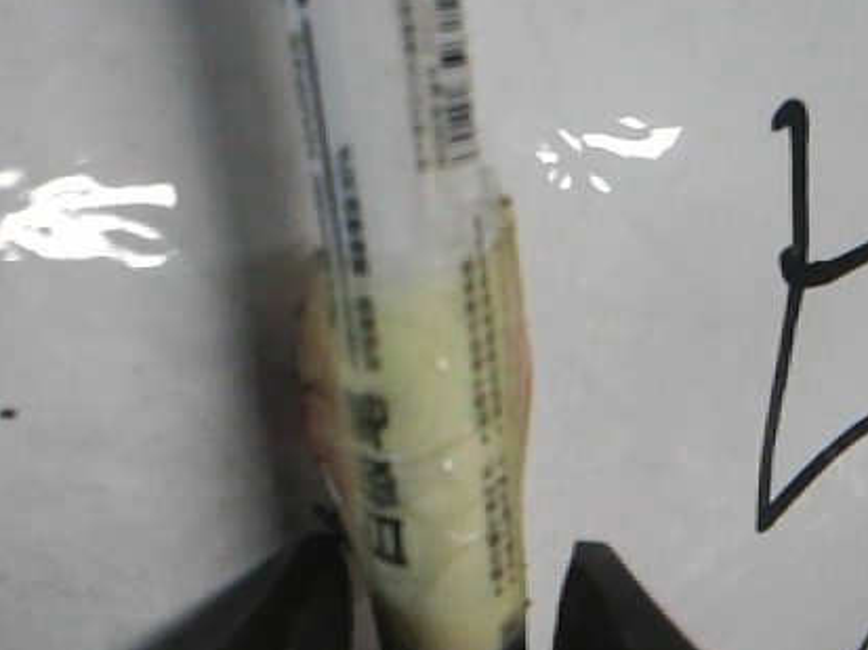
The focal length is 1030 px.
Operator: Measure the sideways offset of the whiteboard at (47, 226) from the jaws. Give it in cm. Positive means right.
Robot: -3.9
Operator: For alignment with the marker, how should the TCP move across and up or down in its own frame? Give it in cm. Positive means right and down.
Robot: (-0.3, -3.3)
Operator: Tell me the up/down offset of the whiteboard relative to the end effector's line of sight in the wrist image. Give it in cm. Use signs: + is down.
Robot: -4.5
